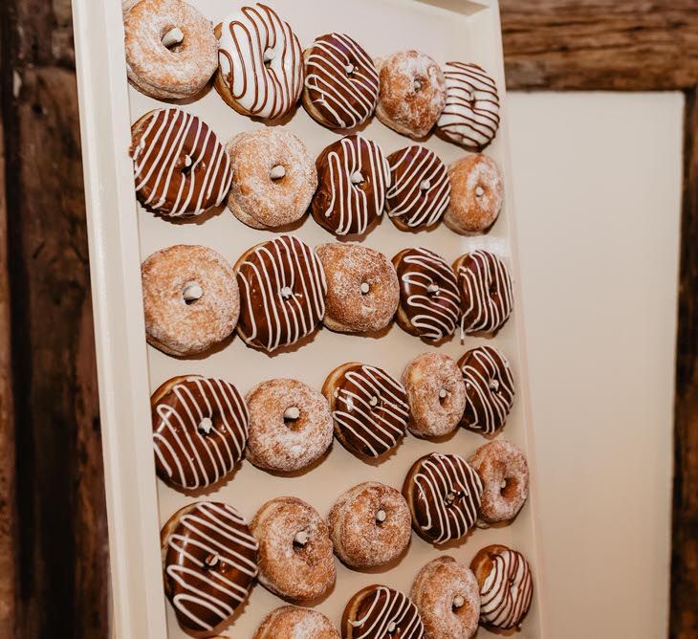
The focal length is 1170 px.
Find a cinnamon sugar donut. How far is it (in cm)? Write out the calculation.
Pixel: (188, 299)
Edge pixels: (186, 245), (189, 354)
Size in pixels = sqrt((189 - 186)^2 + (354 - 245)^2) = 109 px
True size: about 8.2 cm
Distance from the camera = focal length * true size / size in pixels = 1170 * 8.2 / 109 = 88.0 cm
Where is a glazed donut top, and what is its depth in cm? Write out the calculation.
Pixel: (280, 292)
Edge pixels: (271, 350), (290, 235)
Size in pixels = sqrt((290 - 271)^2 + (350 - 235)^2) = 117 px
True size: about 9.2 cm
Distance from the camera = focal length * true size / size in pixels = 1170 * 9.2 / 117 = 92.0 cm
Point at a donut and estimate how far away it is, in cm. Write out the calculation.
Pixel: (207, 565)
Edge pixels: (205, 636), (209, 501)
Size in pixels = sqrt((209 - 205)^2 + (636 - 501)^2) = 135 px
True size: about 10.1 cm
Distance from the camera = focal length * true size / size in pixels = 1170 * 10.1 / 135 = 87.5 cm
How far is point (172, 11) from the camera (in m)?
0.896
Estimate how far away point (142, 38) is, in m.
0.881
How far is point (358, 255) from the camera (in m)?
0.988
